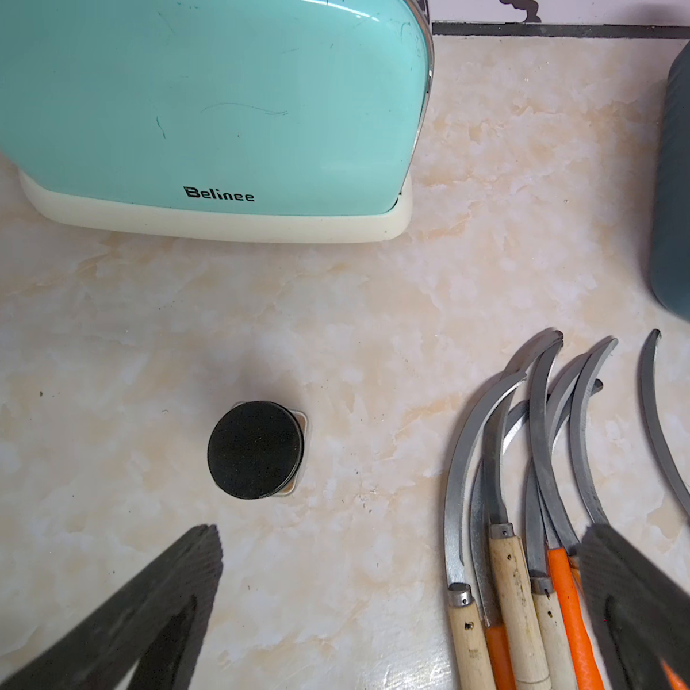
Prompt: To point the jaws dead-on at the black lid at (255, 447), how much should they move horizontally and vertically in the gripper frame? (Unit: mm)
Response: Left 65 mm, then down 38 mm.

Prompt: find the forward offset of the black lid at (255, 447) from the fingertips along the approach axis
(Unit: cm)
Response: 7.5 cm.

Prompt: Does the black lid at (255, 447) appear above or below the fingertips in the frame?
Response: Above.

